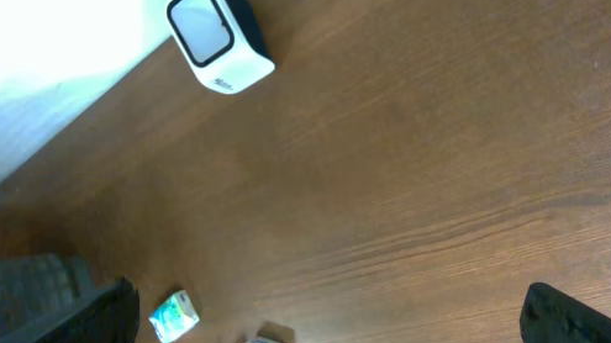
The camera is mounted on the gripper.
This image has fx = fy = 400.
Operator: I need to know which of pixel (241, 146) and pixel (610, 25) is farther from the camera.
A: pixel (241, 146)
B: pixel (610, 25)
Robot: A
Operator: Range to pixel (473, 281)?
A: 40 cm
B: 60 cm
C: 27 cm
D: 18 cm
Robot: A
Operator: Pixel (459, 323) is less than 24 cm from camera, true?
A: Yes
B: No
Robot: B
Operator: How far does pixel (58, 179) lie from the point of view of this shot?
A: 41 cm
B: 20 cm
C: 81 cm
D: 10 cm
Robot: C
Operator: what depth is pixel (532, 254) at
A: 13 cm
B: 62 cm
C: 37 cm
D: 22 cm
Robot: C
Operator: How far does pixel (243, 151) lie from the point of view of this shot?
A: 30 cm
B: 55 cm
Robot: B
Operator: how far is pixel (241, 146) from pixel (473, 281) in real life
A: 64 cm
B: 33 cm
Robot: B
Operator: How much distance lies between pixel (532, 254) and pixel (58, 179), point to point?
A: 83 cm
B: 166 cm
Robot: A
